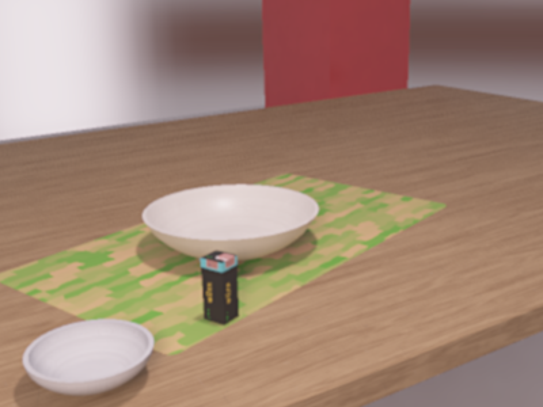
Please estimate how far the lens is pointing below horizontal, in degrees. 18
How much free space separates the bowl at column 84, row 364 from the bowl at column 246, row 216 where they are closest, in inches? 5.8
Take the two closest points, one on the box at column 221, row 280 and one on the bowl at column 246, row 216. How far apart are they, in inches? 2.6
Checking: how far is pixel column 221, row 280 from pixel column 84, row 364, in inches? 5.1
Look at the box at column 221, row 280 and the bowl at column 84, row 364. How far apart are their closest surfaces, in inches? 2.9
